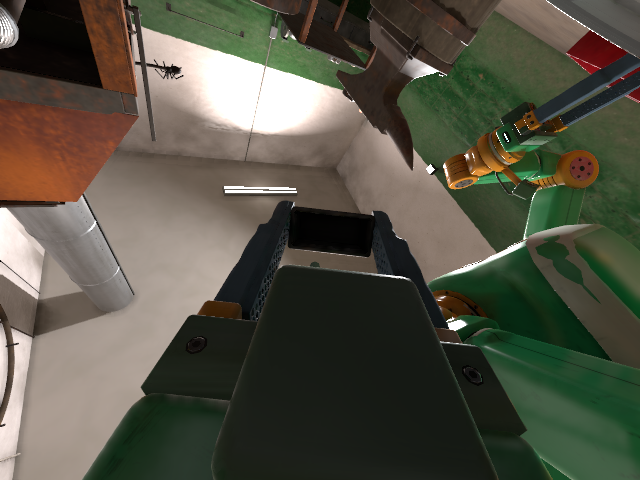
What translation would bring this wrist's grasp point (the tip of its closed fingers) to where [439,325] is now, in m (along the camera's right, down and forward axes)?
(0.033, 0.047, -0.087)

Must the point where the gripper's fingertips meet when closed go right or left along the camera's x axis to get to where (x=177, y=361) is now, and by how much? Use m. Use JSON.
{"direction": "left", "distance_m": 0.041}

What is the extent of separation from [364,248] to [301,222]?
5.8 centimetres

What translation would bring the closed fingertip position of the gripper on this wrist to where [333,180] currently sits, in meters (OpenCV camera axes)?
(0.279, -1.250, 4.740)

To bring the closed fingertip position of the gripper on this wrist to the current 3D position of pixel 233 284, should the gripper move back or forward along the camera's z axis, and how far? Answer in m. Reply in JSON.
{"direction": "back", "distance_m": 0.080}

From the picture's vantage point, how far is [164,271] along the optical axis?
2.586 m

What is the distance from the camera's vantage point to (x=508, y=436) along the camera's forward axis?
46 mm

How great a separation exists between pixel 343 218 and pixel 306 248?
0.051 m

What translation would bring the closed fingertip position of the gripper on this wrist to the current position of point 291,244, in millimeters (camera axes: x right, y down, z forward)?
(-27, 20, -17)

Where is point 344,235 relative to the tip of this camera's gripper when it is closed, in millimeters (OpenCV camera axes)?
(11, 14, 21)

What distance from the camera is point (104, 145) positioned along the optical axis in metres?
0.666

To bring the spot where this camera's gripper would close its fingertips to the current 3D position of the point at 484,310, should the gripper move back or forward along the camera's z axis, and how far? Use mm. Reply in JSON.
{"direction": "forward", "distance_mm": 93}

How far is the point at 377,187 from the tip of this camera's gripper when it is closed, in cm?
432.3

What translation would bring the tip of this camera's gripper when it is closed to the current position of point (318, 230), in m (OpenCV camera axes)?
(-0.010, 0.009, 0.021)

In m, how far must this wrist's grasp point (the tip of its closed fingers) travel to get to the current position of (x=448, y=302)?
0.200

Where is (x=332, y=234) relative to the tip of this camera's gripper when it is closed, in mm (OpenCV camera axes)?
(2, 13, 21)

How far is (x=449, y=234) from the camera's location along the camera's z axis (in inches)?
127.61

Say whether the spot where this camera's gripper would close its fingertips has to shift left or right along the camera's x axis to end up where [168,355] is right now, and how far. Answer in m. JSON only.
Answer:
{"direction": "left", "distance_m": 0.044}

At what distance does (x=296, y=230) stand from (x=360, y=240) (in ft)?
0.165

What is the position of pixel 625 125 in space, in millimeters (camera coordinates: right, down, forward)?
(2562, -960, 1931)
